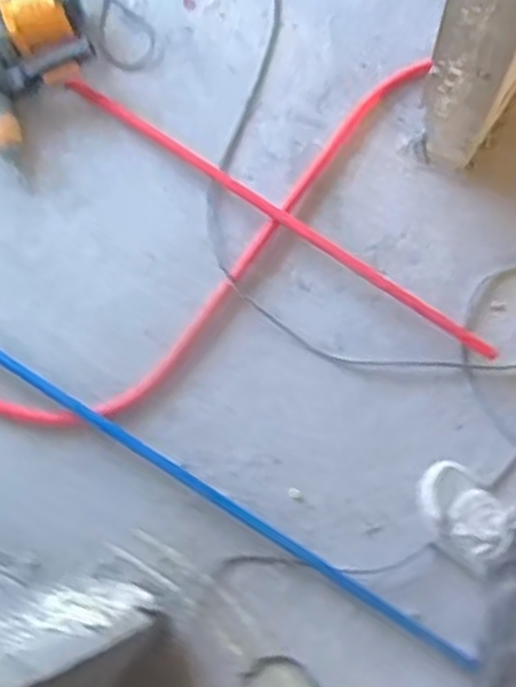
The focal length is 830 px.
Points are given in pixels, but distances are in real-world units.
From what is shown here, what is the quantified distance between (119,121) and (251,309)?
43.1 centimetres

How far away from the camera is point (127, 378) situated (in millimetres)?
1401

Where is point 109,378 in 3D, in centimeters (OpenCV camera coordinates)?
(-24.8, 5.9, 140.2)

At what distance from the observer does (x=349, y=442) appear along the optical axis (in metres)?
1.37

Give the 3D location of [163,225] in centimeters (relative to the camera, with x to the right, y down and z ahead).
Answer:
(-16.9, -21.1, 149.3)

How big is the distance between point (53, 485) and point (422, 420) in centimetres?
62.0

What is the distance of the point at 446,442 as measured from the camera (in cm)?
134.9

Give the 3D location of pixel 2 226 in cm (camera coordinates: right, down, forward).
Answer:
(-45.4, -20.9, 150.9)

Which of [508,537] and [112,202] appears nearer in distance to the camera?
[508,537]

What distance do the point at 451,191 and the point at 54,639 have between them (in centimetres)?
100.2

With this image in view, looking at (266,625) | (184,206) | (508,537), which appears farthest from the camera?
(184,206)

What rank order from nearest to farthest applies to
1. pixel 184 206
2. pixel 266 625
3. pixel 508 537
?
pixel 508 537
pixel 266 625
pixel 184 206

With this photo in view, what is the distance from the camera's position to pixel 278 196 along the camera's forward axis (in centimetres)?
144.0

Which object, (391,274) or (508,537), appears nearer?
(508,537)

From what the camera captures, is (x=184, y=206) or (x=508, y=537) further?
(x=184, y=206)

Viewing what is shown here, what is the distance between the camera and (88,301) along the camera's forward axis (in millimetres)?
1466

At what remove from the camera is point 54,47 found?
1.51 m

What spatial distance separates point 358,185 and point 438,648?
0.78 metres

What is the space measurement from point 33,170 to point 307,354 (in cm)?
60.2

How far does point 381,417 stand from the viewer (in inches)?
54.07

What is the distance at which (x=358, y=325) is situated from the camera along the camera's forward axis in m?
1.41

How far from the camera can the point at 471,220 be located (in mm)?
1435

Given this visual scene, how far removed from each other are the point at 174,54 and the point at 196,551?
897 millimetres
